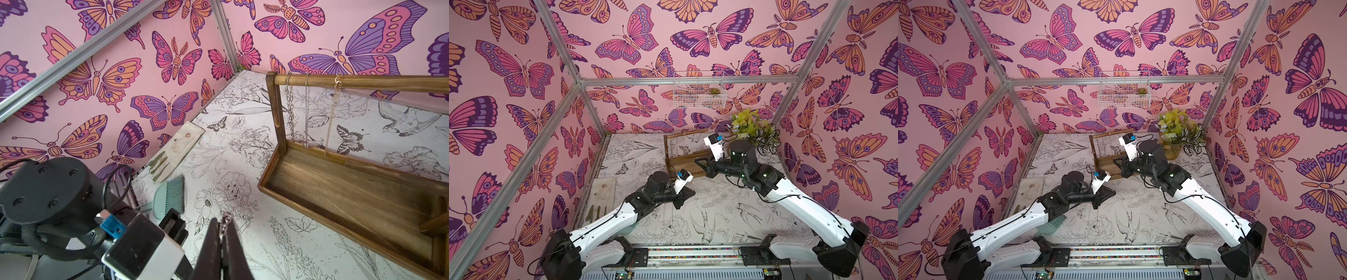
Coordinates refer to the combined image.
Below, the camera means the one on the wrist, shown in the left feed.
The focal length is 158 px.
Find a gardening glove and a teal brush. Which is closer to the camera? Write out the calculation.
Gardening glove: at (175, 149), depth ≈ 63.4 cm
Teal brush: at (175, 196), depth ≈ 50.9 cm
Depths: 50.9 < 63.4
Closer: teal brush
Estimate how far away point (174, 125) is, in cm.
75.8
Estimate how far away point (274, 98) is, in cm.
31.0
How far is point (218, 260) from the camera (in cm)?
6.7
